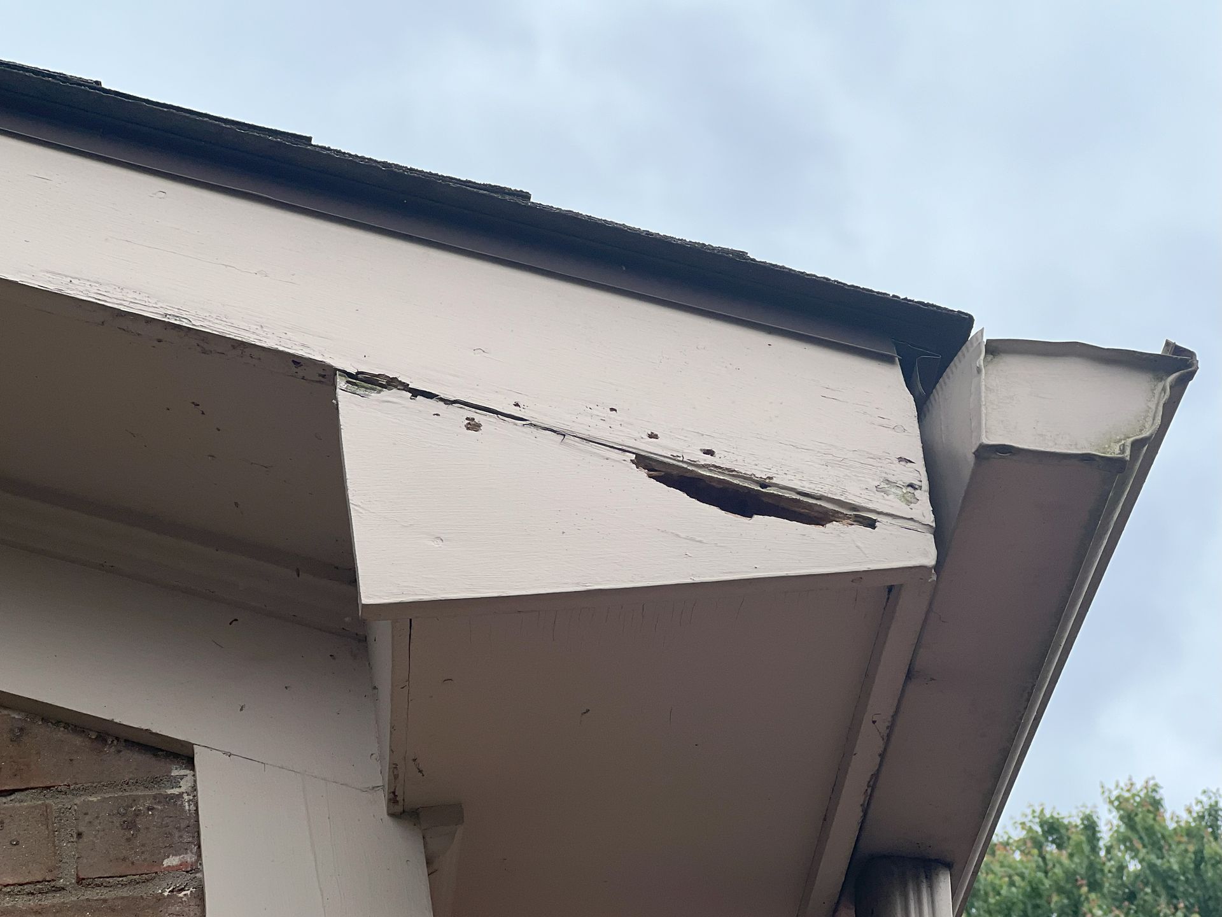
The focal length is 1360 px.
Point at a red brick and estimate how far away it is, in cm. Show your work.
Position in the image: (136, 835)
Opposite edges: (77, 840), (198, 830)
Size in the image = √((198 - 77)² + (840 - 830)²) = 121 px
Physical size ≈ 9.5 cm
Depth = focal length × physical size / size in the image = 1360 × 9.5 / 121 = 106.8 cm
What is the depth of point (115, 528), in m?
1.24
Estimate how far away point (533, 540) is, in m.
0.97
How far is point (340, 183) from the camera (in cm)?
122.8
